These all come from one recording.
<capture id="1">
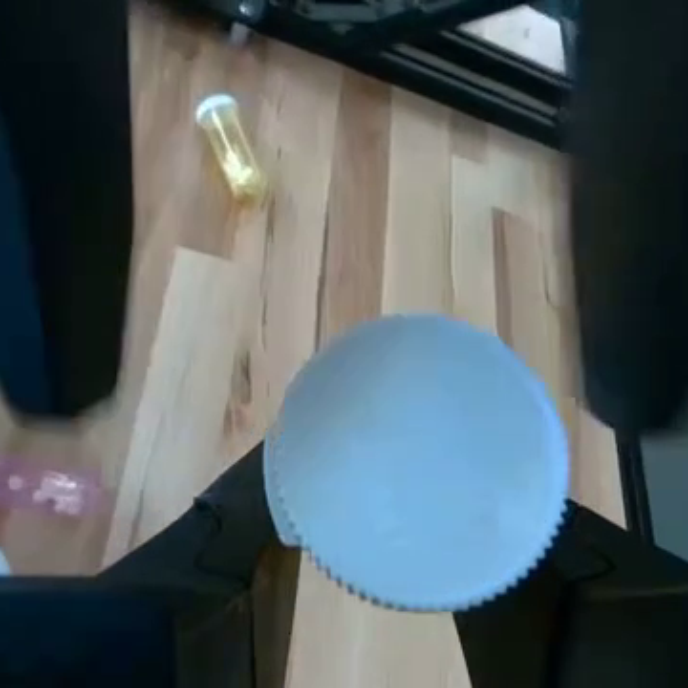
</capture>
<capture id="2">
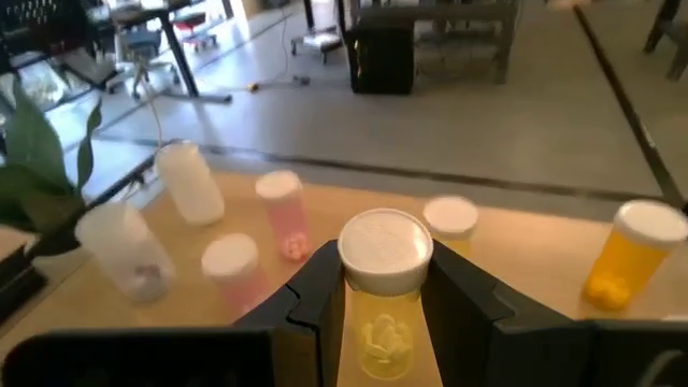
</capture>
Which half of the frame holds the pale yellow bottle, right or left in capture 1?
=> left
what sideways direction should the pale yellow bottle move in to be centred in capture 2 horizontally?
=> left
